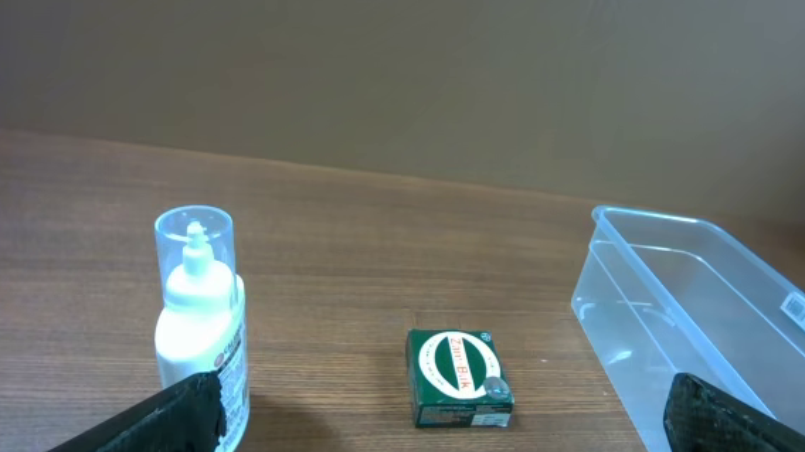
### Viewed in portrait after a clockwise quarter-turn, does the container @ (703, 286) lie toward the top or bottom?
bottom

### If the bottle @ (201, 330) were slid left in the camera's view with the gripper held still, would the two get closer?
no

